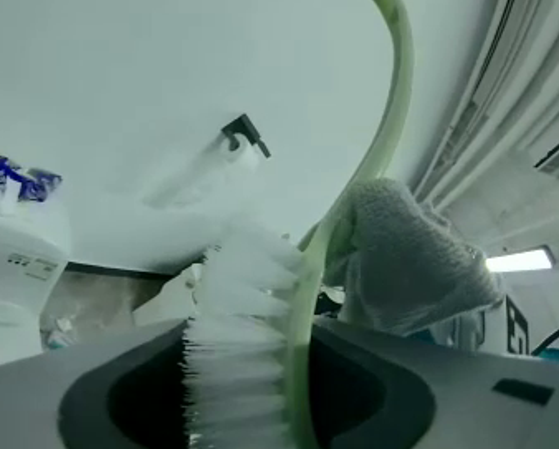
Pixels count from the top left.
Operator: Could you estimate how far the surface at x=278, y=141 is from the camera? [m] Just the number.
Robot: 1.008
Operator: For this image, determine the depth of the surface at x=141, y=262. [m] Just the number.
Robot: 1.296
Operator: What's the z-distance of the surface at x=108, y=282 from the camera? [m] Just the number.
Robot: 1.208
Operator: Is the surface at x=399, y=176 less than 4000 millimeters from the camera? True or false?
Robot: True
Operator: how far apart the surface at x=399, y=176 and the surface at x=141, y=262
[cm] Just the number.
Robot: 242.6
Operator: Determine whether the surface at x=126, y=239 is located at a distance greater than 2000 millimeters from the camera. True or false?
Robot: False
